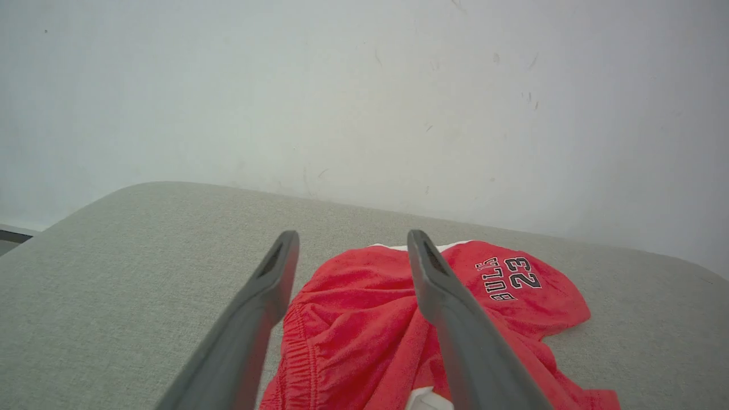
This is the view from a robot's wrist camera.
Please tell me the depth of the point at (257, 291) as seen from the camera. [inches] No need to be exact. Don't use digits.
Three inches.

Please tell me the depth of the point at (335, 17) as seen from the camera. [inches] No need to be exact. Don't use digits.
Eighteen inches.

Please tell me the depth of the point at (581, 208) as seen from the camera. [inches] No need to be exact. Don't use digits.
Twenty-four inches.

Please tell me the depth of the point at (597, 155) as seen from the camera. [inches] No need to be exact. Don't use digits.
Twenty-one inches.

